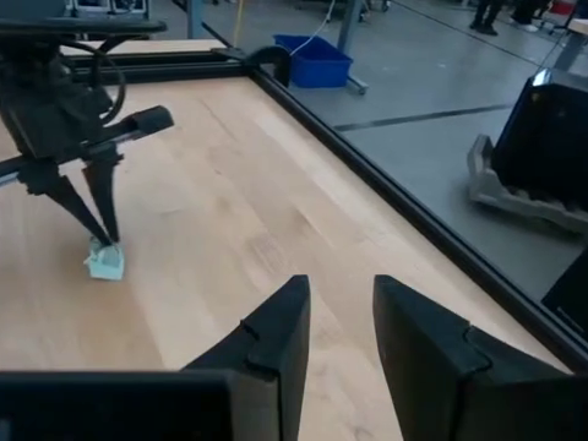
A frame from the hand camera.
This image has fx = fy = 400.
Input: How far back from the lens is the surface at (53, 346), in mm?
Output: It's about 284 mm away.
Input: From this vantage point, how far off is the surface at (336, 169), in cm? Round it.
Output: That's 52 cm.
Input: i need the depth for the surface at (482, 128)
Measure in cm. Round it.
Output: The camera is 288 cm from the surface at (482, 128).
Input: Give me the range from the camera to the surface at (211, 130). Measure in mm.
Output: Roughly 543 mm.
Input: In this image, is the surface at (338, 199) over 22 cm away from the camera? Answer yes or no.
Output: Yes.
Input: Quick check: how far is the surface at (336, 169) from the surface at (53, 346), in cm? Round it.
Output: roughly 37 cm
